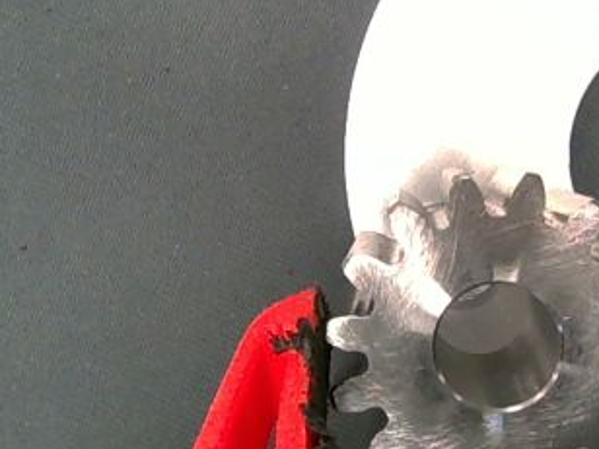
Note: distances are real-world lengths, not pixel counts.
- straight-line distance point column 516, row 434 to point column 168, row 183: 8.9 centimetres
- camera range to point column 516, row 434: 8.8 centimetres
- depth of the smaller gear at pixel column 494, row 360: 8.8 centimetres
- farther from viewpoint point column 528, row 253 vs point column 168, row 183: point column 168, row 183
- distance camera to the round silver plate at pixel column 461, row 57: 14.3 centimetres
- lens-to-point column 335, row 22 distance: 14.9 centimetres
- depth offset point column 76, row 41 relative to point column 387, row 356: 6.2 centimetres
